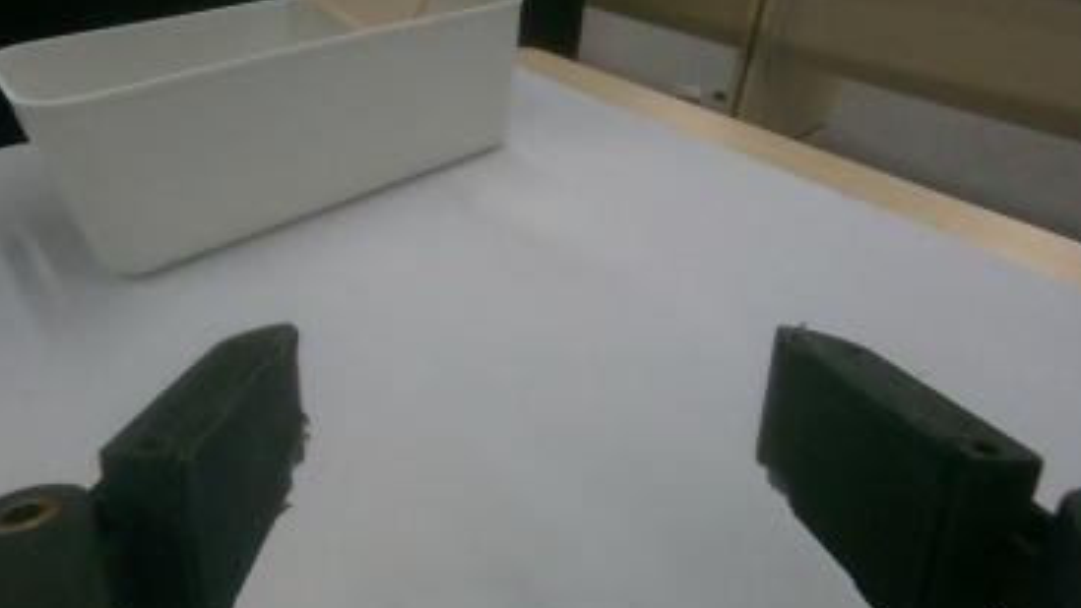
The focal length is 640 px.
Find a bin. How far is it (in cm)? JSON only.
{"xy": [264, 128], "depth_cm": 31.3}
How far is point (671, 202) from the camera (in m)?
0.372
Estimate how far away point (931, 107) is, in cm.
185.4
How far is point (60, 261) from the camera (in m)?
0.324
